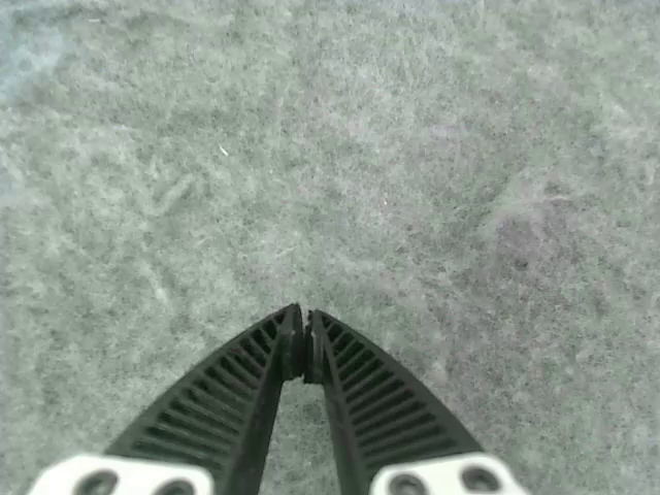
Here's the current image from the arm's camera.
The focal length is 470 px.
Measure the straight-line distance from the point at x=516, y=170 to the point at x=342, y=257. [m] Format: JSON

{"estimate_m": 0.067}

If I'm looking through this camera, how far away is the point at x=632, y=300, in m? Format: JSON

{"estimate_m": 0.158}

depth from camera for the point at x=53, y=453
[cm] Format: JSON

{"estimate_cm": 12.5}

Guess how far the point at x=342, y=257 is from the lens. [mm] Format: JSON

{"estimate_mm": 145}

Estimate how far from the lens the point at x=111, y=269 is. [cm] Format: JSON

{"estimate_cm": 13.4}

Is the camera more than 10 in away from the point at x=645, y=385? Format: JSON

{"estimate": false}

